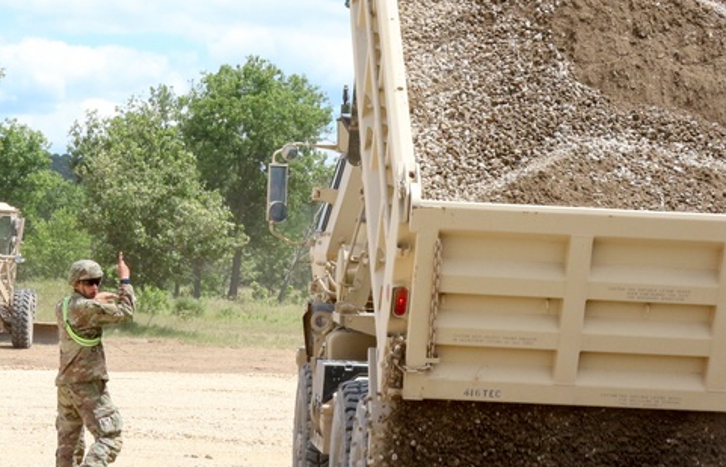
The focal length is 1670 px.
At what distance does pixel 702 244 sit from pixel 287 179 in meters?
4.16

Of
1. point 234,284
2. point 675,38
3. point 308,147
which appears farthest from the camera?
point 234,284

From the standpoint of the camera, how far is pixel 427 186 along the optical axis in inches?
285

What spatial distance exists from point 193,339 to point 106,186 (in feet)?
23.1

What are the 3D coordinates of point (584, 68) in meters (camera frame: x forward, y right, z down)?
(7.95, 1.05, -0.78)

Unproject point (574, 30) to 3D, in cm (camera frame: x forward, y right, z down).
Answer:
(810, 101, -97)

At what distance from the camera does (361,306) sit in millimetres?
9931

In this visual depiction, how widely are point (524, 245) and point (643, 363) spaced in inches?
29.2

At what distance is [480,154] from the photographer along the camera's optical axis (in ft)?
24.6

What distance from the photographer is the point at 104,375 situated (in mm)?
10610

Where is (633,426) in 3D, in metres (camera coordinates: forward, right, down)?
(7.11, 1.15, 0.83)

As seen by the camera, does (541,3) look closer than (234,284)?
Yes

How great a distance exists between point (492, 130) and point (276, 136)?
5887cm

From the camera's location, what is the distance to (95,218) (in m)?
38.3

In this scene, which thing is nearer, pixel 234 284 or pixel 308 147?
pixel 308 147

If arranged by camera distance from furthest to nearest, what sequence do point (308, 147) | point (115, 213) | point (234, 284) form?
point (234, 284)
point (115, 213)
point (308, 147)

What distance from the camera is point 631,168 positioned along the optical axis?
7332mm

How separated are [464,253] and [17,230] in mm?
22579

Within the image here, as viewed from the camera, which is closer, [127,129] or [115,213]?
[115,213]

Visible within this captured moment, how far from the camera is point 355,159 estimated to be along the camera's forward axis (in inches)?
365

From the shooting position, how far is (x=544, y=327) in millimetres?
6841

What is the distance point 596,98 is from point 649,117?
27 centimetres

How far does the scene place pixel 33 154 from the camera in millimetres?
72766
